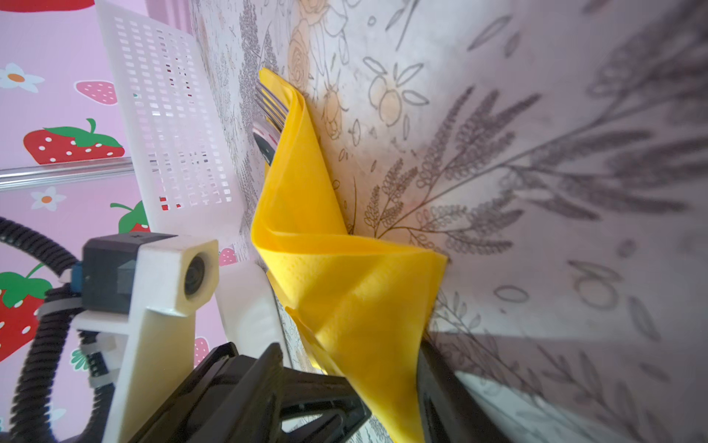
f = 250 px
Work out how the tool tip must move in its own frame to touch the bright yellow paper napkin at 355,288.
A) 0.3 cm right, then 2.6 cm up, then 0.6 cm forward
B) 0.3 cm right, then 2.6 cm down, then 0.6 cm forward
A
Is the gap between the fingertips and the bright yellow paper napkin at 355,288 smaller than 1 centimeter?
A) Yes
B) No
B
